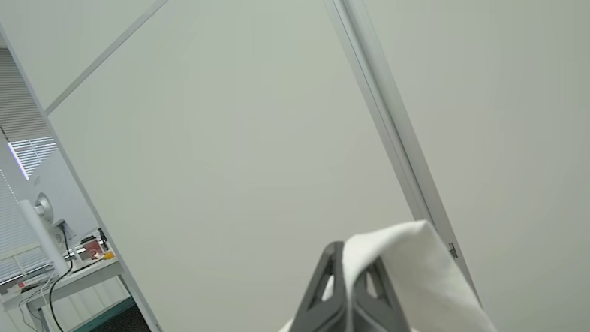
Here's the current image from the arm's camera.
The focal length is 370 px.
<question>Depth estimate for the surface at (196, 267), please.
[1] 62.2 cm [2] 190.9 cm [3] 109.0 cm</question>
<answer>[3]</answer>
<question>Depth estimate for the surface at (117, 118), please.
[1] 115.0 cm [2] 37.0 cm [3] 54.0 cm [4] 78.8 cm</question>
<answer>[1]</answer>
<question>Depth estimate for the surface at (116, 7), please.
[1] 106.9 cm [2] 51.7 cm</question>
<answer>[1]</answer>
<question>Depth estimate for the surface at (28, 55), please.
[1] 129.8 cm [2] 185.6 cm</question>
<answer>[1]</answer>
